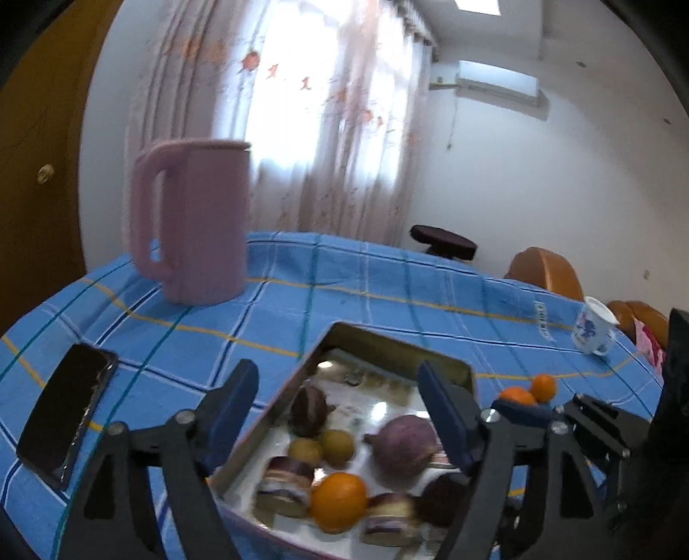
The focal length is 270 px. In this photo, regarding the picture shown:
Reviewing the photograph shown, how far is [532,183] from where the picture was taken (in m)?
1.802

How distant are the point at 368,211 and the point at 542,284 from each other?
137.7 cm

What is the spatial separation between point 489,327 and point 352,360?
269 mm

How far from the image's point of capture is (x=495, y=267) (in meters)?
2.251

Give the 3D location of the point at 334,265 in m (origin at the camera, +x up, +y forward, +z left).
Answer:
(0.048, 0.430, 0.004)

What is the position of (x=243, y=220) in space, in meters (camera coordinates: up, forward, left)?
(0.100, 0.331, 0.126)

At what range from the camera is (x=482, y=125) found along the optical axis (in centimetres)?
186.9

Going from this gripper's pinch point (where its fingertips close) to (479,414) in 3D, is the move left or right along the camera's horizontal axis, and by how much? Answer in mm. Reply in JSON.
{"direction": "right", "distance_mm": 48}

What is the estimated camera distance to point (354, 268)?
43.2cm

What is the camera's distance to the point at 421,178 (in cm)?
238.6

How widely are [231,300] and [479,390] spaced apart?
1.104ft

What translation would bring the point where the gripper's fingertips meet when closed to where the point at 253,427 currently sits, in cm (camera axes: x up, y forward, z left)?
(-4.4, 0.6, 4.9)

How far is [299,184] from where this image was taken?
1260mm

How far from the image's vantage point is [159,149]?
0.632ft

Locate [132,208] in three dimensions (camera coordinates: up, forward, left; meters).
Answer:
(0.090, 0.203, 0.214)

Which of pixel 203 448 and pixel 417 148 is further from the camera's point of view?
pixel 417 148

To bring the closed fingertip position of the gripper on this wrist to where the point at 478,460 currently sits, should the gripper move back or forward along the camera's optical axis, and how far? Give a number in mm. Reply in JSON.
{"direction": "back", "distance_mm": 75}

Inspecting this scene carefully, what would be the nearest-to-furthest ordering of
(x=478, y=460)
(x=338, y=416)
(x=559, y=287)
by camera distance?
1. (x=478, y=460)
2. (x=338, y=416)
3. (x=559, y=287)

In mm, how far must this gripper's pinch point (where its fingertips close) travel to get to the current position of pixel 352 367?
139

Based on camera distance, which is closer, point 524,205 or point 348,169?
point 348,169

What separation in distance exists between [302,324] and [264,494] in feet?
0.728

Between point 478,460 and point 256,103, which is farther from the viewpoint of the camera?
point 256,103

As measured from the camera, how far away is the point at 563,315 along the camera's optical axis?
0.432m

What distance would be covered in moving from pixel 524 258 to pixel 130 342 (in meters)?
2.107

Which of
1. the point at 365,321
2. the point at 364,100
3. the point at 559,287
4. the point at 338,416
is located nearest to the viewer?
the point at 338,416

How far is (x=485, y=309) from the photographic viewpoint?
425mm

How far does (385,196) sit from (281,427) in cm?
214.8
